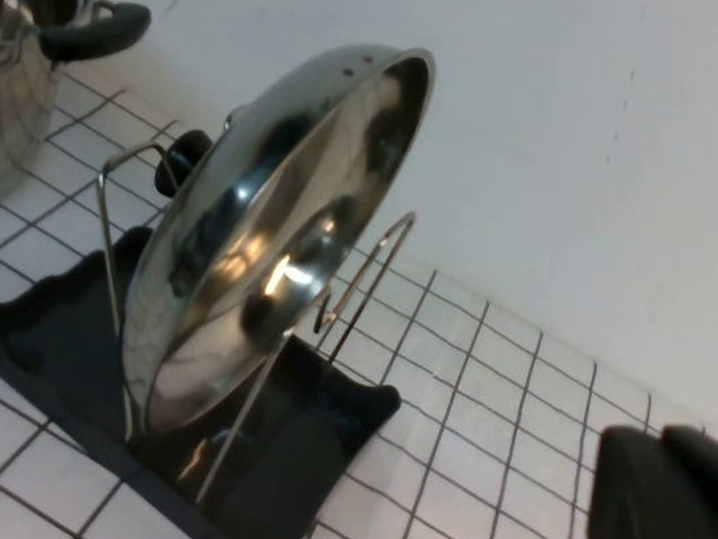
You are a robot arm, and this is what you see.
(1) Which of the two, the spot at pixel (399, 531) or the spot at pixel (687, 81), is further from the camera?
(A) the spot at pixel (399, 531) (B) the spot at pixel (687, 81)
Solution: B
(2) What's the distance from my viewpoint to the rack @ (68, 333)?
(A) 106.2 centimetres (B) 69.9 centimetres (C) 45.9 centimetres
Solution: C
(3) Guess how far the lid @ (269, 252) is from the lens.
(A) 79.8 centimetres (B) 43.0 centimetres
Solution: B
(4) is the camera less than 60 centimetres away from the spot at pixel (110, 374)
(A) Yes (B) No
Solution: A
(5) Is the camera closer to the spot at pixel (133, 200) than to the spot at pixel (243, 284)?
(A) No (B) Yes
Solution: A
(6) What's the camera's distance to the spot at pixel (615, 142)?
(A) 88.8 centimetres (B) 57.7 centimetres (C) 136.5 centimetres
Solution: B
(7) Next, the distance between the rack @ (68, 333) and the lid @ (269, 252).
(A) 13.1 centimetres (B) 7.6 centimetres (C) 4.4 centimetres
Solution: A
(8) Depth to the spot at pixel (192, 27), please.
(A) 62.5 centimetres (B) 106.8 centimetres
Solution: A
